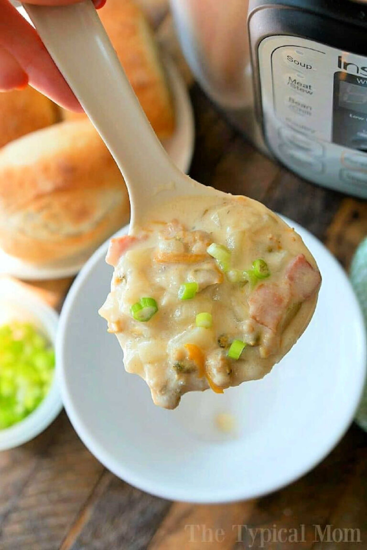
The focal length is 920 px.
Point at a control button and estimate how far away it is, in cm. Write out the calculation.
Location: (301, 142)
Edges: (279, 131), (323, 153)
Apparent size = √((323 - 279)² + (153 - 131)²) = 49 px
Actual size ≈ 2.6 cm
Depth = focal length · actual size / apparent size = 920 · 2.6 / 49 = 48.8 cm
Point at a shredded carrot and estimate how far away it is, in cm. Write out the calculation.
Location: (178, 258)
Edges: (153, 258), (206, 258)
Apparent size = 206 - 153 = 53 px
Actual size ≈ 2.3 cm
Depth = focal length · actual size / apparent size = 920 · 2.3 / 53 = 39.9 cm
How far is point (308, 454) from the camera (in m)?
0.439
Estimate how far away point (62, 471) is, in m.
0.510
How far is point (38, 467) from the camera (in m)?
0.514
